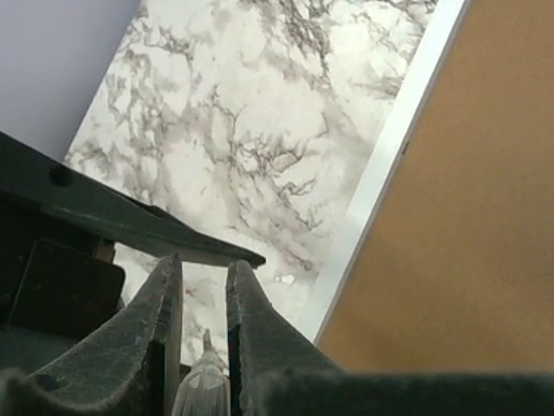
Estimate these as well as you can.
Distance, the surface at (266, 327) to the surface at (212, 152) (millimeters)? The surface at (212, 152) lies at a distance from the surface at (266, 327) of about 414mm.
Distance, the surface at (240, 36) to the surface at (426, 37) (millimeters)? The surface at (426, 37) lies at a distance from the surface at (240, 36) of about 225mm.
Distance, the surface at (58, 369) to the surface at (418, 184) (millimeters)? The surface at (418, 184) lies at a distance from the surface at (58, 369) of about 262mm.
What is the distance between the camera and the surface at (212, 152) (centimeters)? The surface at (212, 152) sits 50cm from the camera.
